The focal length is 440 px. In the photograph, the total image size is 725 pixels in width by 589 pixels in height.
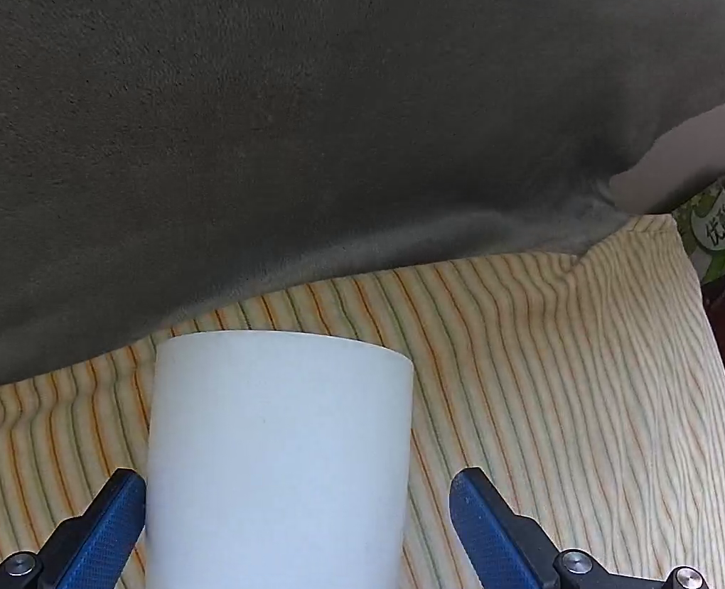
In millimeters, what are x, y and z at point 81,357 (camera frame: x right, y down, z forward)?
(-108, 22, 143)

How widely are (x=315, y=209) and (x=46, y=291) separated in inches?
4.47

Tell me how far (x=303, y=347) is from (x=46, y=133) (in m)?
0.09

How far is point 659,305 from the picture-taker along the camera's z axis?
23.6cm

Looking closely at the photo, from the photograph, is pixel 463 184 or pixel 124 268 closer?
pixel 124 268

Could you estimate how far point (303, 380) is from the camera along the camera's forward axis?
8.4 centimetres

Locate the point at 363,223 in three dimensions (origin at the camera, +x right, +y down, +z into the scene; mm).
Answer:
(1, -33, 201)

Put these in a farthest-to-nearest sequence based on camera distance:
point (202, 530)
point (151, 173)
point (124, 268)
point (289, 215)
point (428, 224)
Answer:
1. point (428, 224)
2. point (289, 215)
3. point (124, 268)
4. point (151, 173)
5. point (202, 530)

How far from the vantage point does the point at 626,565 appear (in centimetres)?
16.9

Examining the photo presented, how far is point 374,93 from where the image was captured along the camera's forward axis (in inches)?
5.43

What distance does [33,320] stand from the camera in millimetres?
136

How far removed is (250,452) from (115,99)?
94 mm

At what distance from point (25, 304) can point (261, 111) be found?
0.372 ft

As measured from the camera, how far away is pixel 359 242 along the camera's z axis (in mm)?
199

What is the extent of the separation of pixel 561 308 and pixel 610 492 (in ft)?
0.32

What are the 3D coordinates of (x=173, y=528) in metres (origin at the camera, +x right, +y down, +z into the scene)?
(-0.039, 0.049, 0.076)

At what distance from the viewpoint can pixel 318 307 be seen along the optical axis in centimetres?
17.3

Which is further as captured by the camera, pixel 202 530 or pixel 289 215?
pixel 289 215

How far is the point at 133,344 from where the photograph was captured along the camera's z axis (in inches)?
5.87

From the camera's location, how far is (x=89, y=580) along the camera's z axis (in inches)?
2.37

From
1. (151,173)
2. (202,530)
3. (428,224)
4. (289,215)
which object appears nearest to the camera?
(202,530)

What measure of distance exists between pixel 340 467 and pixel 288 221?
0.12m

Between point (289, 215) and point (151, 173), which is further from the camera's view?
point (289, 215)
